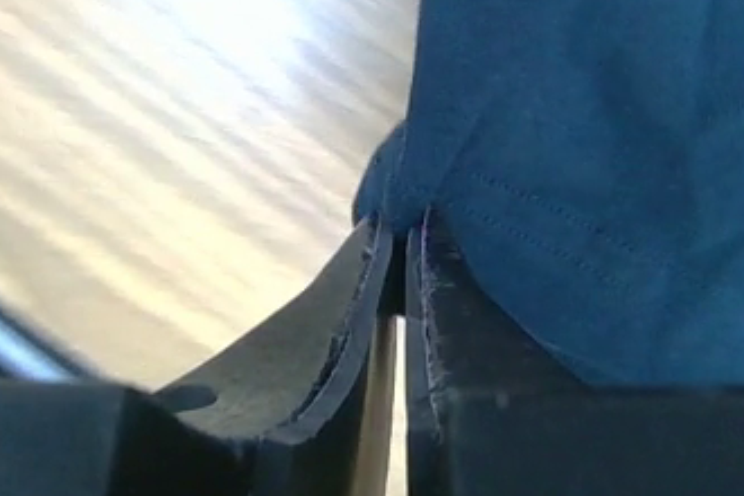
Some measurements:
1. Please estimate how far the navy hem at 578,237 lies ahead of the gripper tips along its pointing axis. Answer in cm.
Around 3.3 cm to go.
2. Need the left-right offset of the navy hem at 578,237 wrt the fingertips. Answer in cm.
Should be 3.9 cm right.
